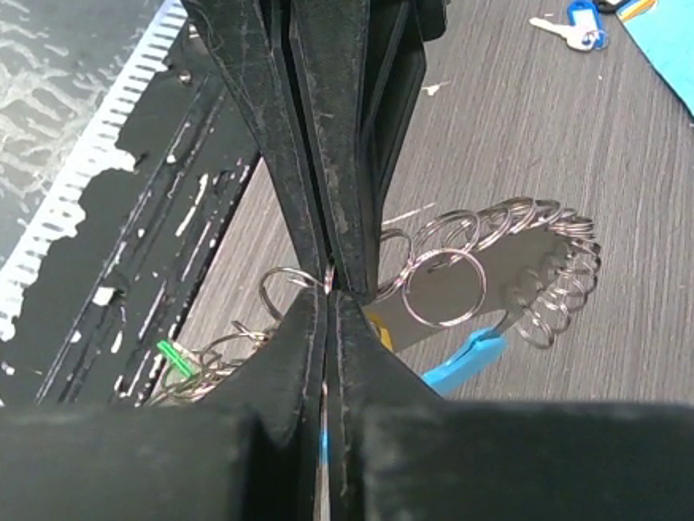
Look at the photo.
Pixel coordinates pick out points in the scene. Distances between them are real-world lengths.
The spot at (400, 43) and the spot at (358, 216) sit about 57 mm from each other.
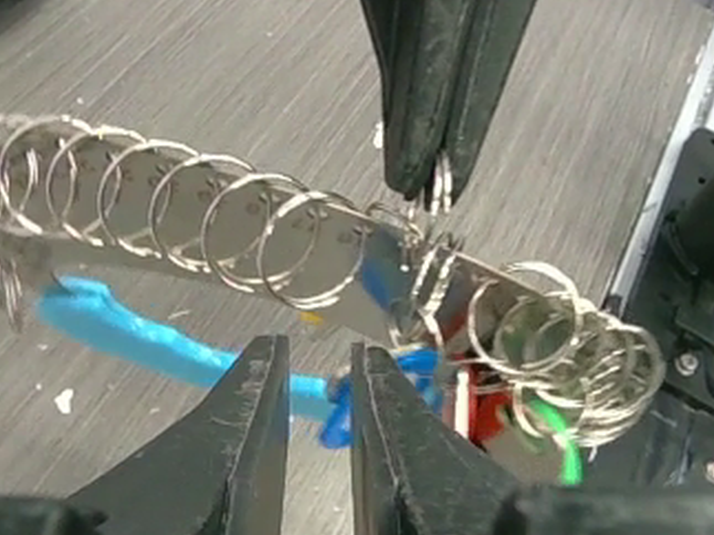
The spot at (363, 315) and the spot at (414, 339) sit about 11 mm from each other.
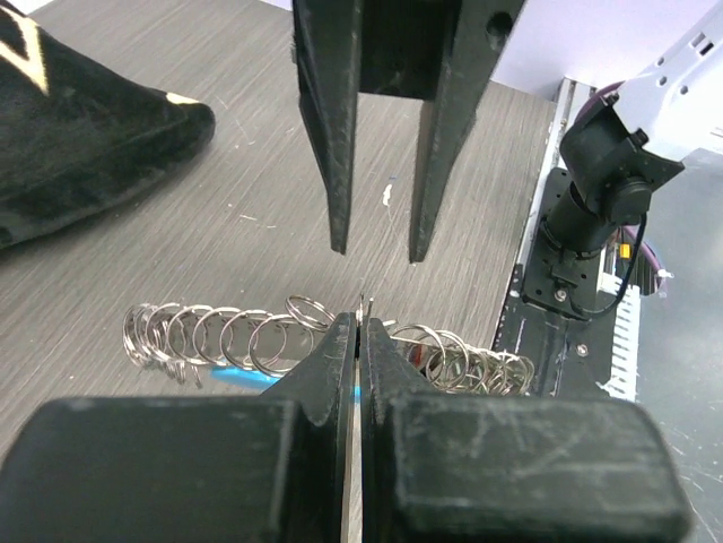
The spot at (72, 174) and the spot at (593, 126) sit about 440 mm from each other.
